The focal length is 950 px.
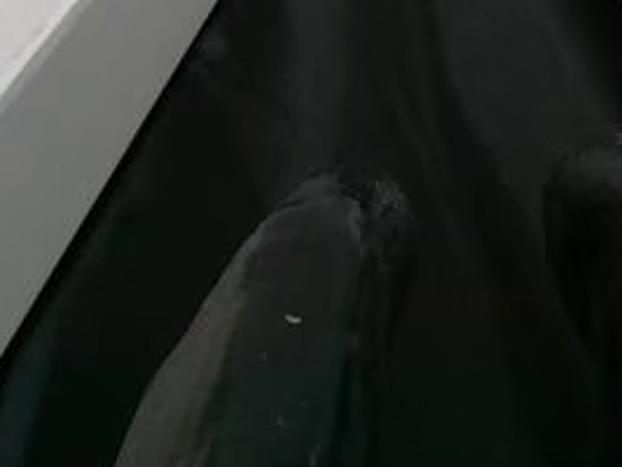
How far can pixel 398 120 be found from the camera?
169mm

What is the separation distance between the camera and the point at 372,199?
0.089m

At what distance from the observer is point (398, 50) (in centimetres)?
18.5

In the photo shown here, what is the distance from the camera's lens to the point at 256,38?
0.634 ft

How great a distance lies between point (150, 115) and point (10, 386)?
62 mm

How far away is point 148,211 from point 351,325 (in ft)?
0.308

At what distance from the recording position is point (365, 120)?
169 mm

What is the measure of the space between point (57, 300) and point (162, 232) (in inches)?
0.74

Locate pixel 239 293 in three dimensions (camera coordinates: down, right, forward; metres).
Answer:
(0.004, -0.005, 0.073)

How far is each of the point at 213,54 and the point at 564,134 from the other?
0.239 ft

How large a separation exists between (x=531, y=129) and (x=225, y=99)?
0.058m

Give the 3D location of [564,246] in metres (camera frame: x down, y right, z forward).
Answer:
(0.001, 0.026, 0.096)

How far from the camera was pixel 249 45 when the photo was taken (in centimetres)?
19.1

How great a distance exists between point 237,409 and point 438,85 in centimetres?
12.3

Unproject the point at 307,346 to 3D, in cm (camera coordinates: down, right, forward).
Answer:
(0.7, 0.0, 6.6)

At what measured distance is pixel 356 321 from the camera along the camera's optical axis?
7.0 cm

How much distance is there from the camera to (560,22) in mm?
186

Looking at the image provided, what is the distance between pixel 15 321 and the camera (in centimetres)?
13.7
